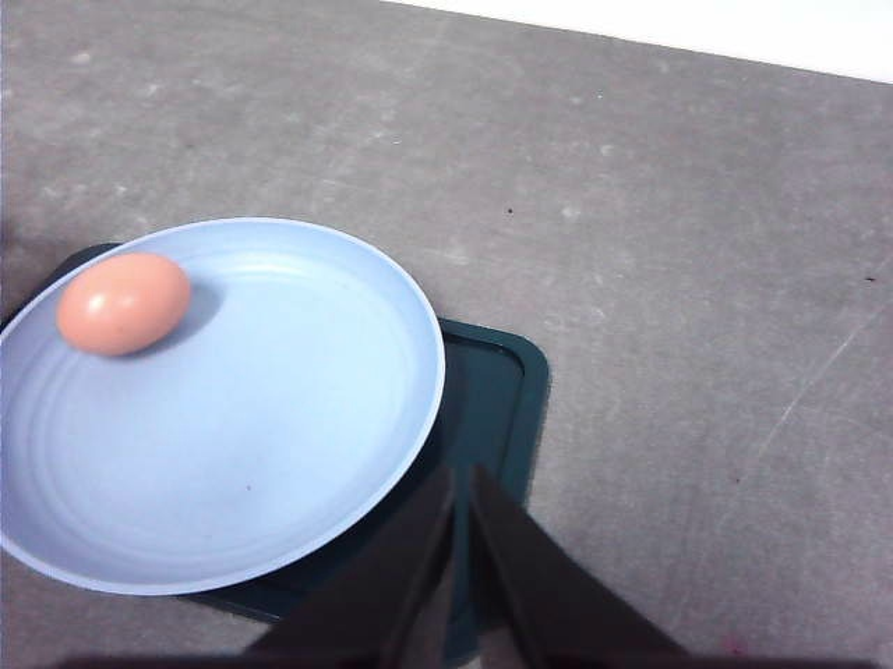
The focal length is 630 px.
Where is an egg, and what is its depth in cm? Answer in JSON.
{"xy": [123, 300], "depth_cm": 28.2}
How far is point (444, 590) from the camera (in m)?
0.097
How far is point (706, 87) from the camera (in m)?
0.542
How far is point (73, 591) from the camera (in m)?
0.242
